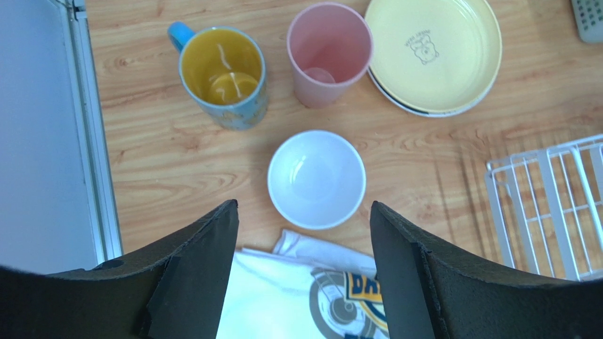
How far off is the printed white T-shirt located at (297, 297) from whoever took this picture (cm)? Roughly 37.6 cm from the viewpoint.
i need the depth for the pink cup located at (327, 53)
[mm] Maybe 386 mm.
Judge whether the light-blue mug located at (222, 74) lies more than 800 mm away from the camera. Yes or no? no
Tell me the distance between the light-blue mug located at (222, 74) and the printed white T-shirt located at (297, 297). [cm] I'd say 30.0 cm.
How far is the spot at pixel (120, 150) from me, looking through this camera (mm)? 402 mm from the camera.
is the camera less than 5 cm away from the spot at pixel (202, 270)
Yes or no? no
